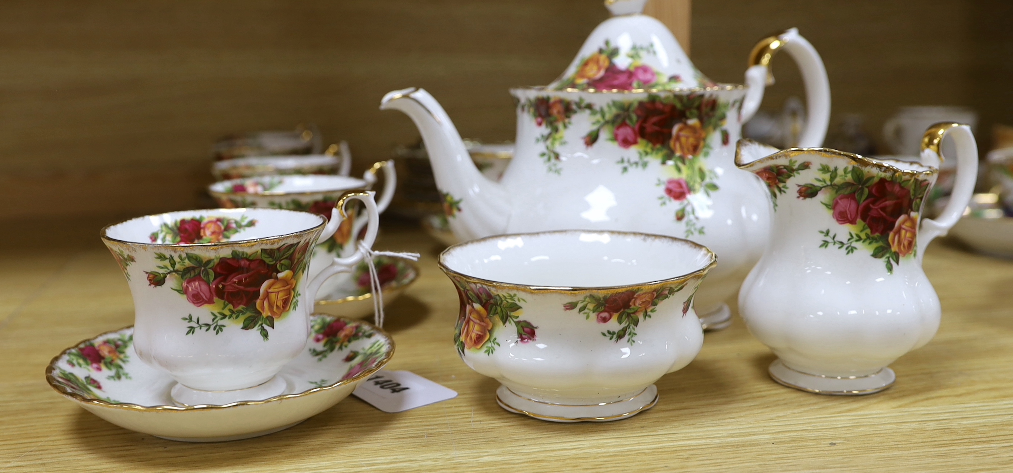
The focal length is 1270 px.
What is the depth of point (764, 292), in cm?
52.2
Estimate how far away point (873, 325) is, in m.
0.498
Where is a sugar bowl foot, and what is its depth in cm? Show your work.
Position in the image: (575, 409)
Edge pixels: (497, 401), (650, 407)
Apparent span = √((650 - 497)² + (407 - 401)²) = 153 px
True span ≈ 6.0 cm
Distance from the camera = focal length · true span / apparent span = 1270 · 6.0 / 153 = 49.8 cm
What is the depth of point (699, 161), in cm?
57.9
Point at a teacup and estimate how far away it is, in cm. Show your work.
Position in the image: (225, 293)
Edge pixels: (134, 339), (377, 220)
Apparent span = √((377 - 134)² + (339 - 220)²) = 271 px
True span ≈ 10.4 cm
Distance from the camera = focal length · true span / apparent span = 1270 · 10.4 / 271 = 48.7 cm
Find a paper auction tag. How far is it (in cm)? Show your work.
Position in the image: (401, 391)
Edge pixels: (355, 390), (456, 393)
Apparent span = √((456 - 355)² + (393 - 390)²) = 101 px
True span ≈ 4.2 cm
Distance from the camera = focal length · true span / apparent span = 1270 · 4.2 / 101 = 52.8 cm
